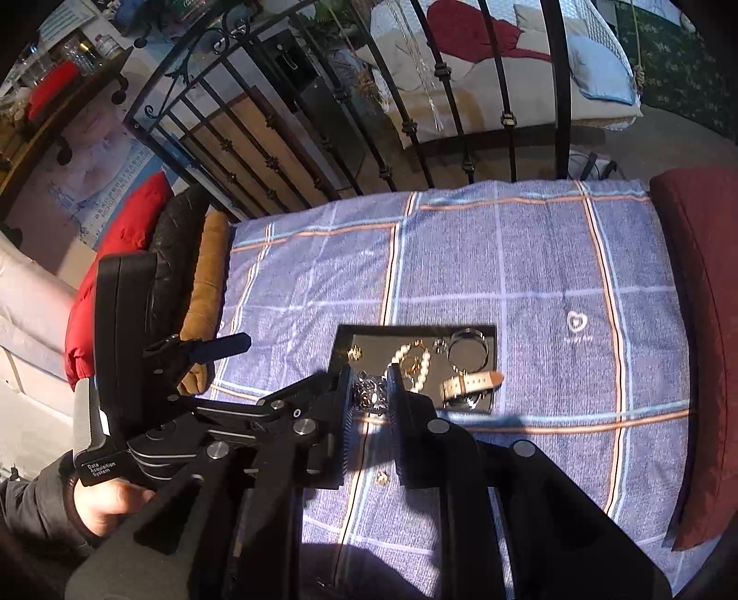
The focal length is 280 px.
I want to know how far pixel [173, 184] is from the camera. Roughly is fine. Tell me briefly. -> I'd say 884 millimetres.
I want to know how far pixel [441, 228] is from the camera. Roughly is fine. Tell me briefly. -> I'd say 407 millimetres.
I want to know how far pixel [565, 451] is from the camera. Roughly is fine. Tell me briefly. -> I'd say 211 millimetres.
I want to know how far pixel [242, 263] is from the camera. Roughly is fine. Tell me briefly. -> I'd say 574 millimetres.
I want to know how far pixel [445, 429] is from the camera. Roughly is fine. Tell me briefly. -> I'd say 79 millimetres.
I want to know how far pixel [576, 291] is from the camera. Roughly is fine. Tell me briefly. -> I'd say 280 millimetres.
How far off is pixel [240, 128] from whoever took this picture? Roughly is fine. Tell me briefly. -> That's 644 millimetres.
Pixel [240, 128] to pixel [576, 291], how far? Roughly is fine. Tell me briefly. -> roughly 862 millimetres
